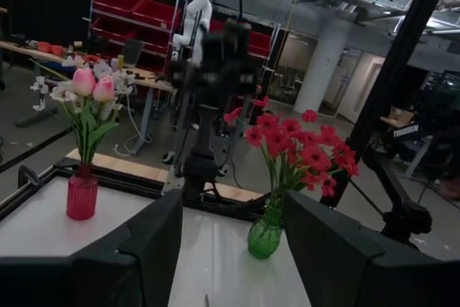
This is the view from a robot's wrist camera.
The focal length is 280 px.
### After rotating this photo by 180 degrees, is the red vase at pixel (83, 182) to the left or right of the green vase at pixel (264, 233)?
right

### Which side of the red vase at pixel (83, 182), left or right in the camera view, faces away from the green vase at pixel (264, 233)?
left

